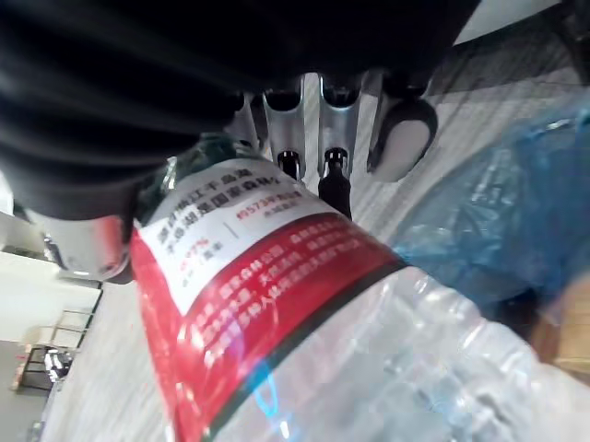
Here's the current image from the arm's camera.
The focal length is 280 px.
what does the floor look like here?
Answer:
grey, wood-grain look
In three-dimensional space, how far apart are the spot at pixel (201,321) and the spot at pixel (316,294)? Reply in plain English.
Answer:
1.0 in
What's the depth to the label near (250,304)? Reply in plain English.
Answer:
About 2.3 in from the camera.
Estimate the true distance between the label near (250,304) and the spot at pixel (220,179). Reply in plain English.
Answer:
Around 1.5 in, point to point.
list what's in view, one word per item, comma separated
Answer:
bottle, label, gripper, plastic, floor
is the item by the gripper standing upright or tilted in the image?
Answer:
tilted
